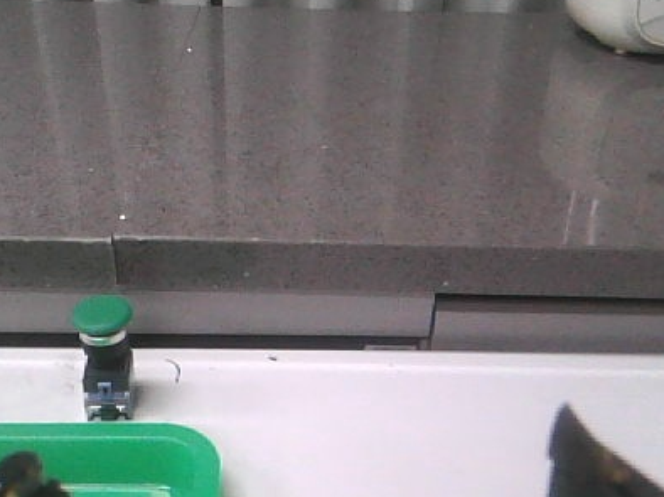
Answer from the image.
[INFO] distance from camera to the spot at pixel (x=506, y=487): 50.7 cm
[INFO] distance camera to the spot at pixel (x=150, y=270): 57.4 cm
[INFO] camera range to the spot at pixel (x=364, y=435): 53.9 cm
